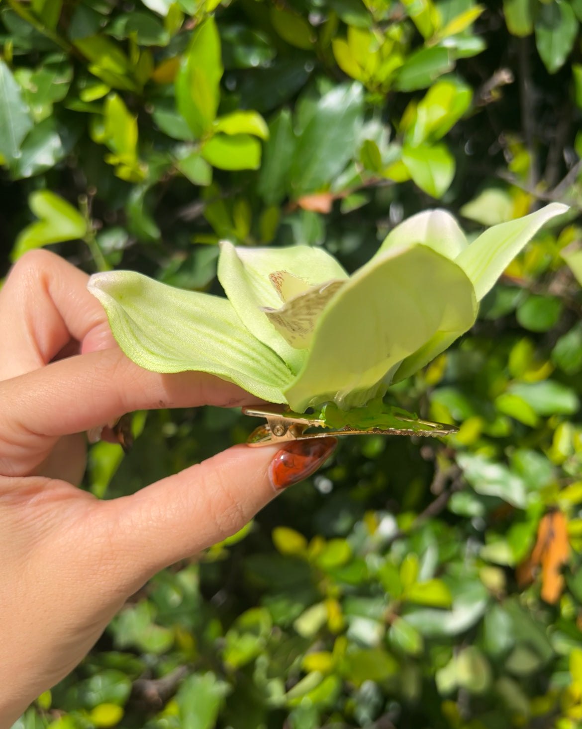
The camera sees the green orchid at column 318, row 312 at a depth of 0.16 metres.
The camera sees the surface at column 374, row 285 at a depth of 0.13 metres.
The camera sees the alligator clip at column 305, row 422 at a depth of 0.17 metres.
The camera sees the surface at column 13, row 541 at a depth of 0.19 metres.
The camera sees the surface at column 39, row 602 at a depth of 0.19 metres.
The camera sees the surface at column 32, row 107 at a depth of 0.23 metres.
